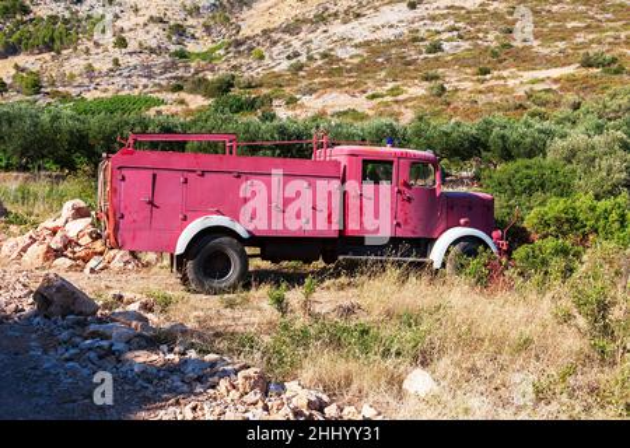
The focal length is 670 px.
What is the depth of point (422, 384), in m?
5.348
